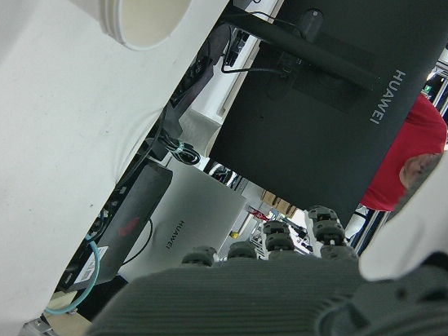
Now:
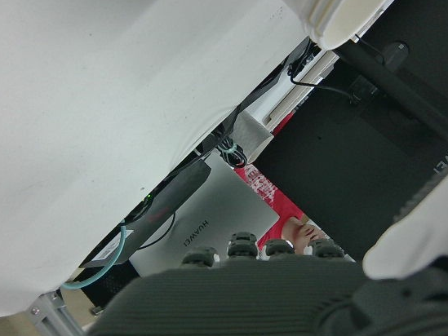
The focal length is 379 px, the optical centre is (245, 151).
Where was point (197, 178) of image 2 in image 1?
[158, 183]
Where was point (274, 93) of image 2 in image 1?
[218, 85]
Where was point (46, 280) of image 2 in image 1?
[24, 309]
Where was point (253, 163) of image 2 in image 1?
[209, 156]
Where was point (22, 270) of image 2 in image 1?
out of view
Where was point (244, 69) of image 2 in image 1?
[152, 74]
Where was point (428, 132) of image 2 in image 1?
[357, 87]
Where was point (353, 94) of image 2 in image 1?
[282, 68]
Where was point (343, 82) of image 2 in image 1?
[270, 61]
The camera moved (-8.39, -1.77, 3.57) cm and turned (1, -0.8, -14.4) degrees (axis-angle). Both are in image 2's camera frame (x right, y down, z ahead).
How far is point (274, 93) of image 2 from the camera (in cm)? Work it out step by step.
Same point in image 1: (218, 85)
Lens distortion: small
With the camera's turn undone = (218, 85) rotated by (-1, 0.8, 14.4) degrees = (240, 88)
Parallax in x = 240 − 274 = -34 px
Pixels from centre = 240 − 245 = -5 px
Depth = (focal length × move right − pixels from centre × move ahead) / parallax = (379 × (-8.39) − (-5) × 3.57) / (-34) = (-3179.81 − (-17.85)) / (-34) = -3161.96 / (-34) = 93.0 cm
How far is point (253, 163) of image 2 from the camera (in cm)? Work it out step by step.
Same point in image 1: (209, 156)
Lens distortion: small
With the camera's turn undone = (209, 156) rotated by (-1, 0.8, 14.4) degrees = (213, 154)
Parallax in x = 213 − 253 = -40 px
Pixels from centre = 213 − 245 = -32 px
Depth = (focal length × move right − pixels from centre × move ahead) / parallax = (379 × (-8.39) − (-32) × 3.57) / (-40) = (-3179.81 − (-114.24)) / (-40) = -3065.57 / (-40) = 76.6 cm
